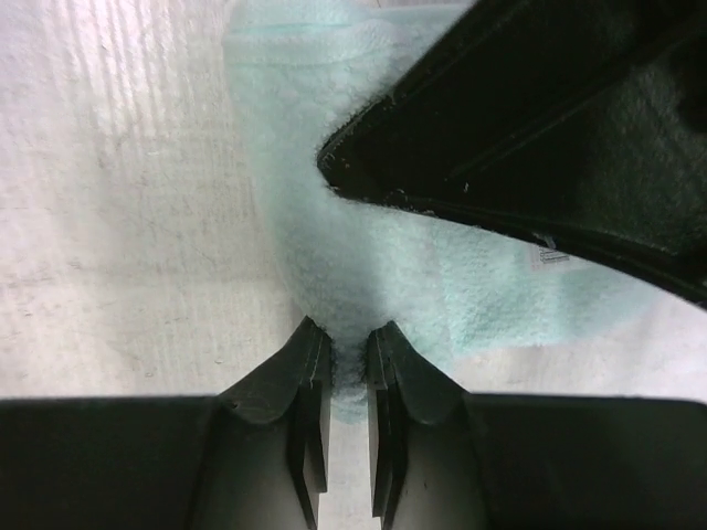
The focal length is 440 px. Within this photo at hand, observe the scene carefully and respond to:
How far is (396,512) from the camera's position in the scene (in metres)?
0.072

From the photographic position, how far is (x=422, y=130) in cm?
9.5

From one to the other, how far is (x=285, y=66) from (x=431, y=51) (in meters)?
0.058

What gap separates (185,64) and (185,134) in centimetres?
2.0

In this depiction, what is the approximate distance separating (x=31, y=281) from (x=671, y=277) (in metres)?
0.174

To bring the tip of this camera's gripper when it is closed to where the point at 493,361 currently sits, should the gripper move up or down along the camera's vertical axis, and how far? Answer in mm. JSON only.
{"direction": "down", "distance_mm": 25}

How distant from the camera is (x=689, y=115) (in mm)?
70

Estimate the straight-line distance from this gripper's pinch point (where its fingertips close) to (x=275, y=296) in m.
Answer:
0.028

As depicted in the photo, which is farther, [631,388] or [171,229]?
[631,388]

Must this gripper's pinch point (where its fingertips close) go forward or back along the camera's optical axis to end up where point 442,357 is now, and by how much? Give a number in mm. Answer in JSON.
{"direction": "forward", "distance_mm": 30}

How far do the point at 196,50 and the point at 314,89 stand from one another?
3.5 cm

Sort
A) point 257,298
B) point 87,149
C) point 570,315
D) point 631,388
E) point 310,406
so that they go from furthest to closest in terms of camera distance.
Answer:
1. point 631,388
2. point 570,315
3. point 257,298
4. point 87,149
5. point 310,406

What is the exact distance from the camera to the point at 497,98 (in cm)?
8.4

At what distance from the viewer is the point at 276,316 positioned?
163mm

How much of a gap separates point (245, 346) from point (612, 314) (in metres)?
0.160

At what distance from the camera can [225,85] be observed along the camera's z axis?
129 mm

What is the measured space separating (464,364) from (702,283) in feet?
0.404

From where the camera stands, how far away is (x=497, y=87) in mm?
83

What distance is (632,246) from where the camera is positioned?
0.082 m

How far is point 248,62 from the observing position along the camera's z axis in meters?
0.125

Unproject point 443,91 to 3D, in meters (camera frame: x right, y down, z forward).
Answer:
(0.019, -0.035, 0.088)

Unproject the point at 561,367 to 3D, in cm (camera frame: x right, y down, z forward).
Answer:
(9.9, 4.9, 20.4)

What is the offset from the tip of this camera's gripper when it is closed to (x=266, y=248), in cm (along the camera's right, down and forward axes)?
(-2.7, -2.4, 0.3)

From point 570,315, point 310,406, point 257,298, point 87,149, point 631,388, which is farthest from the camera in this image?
point 631,388

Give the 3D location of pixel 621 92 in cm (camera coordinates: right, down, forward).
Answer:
(4.6, -2.9, 7.3)

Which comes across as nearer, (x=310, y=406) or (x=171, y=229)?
(x=310, y=406)

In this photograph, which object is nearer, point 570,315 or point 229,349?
point 229,349
